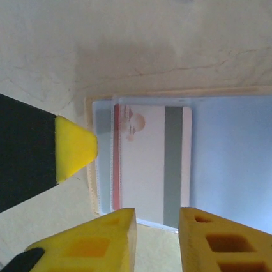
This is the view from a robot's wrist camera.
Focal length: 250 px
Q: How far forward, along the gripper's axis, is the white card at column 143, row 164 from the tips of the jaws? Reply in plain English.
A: For the fingertips to be even with the white card at column 143, row 164, the arm must advance 0.084 m.
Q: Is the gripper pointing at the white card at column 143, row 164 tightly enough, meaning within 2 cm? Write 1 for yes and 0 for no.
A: 0
